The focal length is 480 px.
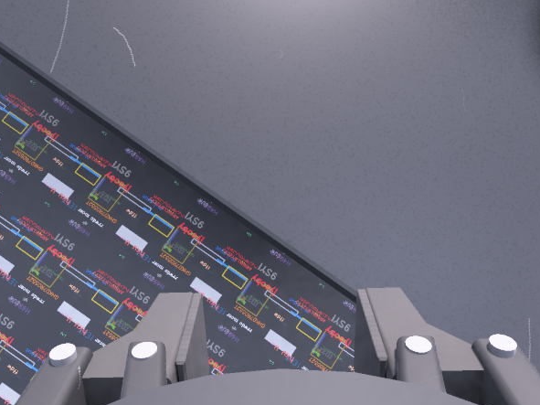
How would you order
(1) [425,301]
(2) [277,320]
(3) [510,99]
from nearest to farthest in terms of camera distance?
(1) [425,301] < (3) [510,99] < (2) [277,320]

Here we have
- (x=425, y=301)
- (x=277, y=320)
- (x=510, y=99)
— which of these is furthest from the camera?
(x=277, y=320)

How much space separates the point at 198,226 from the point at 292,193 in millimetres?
778

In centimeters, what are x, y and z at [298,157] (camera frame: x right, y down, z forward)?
(1.4, -2.3, 24.3)

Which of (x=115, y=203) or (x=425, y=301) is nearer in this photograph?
(x=425, y=301)

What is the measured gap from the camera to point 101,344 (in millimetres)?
945

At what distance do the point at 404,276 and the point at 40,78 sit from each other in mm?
213

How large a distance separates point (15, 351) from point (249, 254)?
19.53 inches

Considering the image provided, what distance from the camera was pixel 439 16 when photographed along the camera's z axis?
26.3cm

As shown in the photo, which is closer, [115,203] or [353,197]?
[353,197]

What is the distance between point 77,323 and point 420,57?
89.0 centimetres

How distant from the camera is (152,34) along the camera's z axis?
9.67 inches

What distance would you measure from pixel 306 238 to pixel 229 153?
5.7cm

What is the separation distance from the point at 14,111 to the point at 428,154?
98.7 cm

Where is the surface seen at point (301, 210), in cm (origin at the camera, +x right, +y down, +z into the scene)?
(1.6, 0.4, 23.9)

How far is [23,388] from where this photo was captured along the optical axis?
3.015 ft

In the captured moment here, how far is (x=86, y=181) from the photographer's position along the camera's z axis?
0.991 metres

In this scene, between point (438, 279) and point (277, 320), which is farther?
point (277, 320)

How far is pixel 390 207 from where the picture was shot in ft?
0.799

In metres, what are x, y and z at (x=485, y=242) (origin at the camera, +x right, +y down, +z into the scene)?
(0.111, 0.021, 0.246)

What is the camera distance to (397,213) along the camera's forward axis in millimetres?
244

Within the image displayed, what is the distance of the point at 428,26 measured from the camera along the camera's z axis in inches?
10.30

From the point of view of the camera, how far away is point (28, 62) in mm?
238
